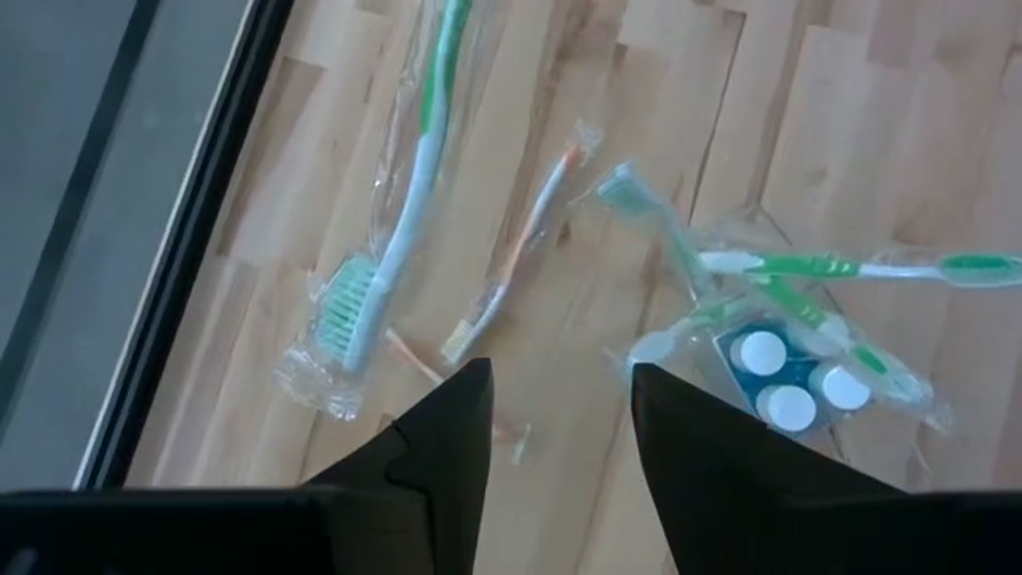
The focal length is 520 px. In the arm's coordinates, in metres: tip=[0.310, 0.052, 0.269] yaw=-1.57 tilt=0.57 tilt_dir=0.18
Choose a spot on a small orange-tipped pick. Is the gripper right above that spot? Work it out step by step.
Small orange-tipped pick: at (514, 257)
Where the gripper would land: (572, 399)
Offset right in the image ~ -0.039 m
Offset up in the image ~ 0.101 m
Image right, in the arm's axes = (cos(yaw), sin(yaw)) = (cos(-1.57), sin(-1.57)) = (0.001, -1.000)
Image up, in the arm's axes = (-sin(yaw), cos(yaw)) = (1.000, 0.001)
Move = offset right * image right + offset up * image up = -0.039 * (0.001, -1.000) + 0.101 * (1.000, 0.001) = (0.101, 0.039) m
New position = tip + move = (0.310, 0.052) + (0.101, 0.039) = (0.411, 0.091) m
Distance to move = sqrt(0.101**2 + 0.039**2) = 0.108 m
Lined up (within 0.02 m)? 0.108 >= 0.02, so no
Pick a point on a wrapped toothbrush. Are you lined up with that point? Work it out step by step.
Wrapped toothbrush: at (385, 224)
Where the gripper would land: (572, 399)
Offset right in the image ~ -0.140 m
Offset up in the image ~ 0.132 m
Image right, in the arm's axes = (cos(yaw), sin(yaw)) = (cos(-1.57), sin(-1.57)) = (0.001, -1.000)
Image up, in the arm's axes = (-sin(yaw), cos(yaw)) = (1.000, 0.001)
Move = offset right * image right + offset up * image up = -0.140 * (0.001, -1.000) + 0.132 * (1.000, 0.001) = (0.132, 0.140) m
New position = tip + move = (0.310, 0.052) + (0.132, 0.140) = (0.442, 0.192) m
Distance to move = sqrt(0.132**2 + 0.140**2) = 0.192 m
Lined up (within 0.02 m)? 0.192 >= 0.02, so no
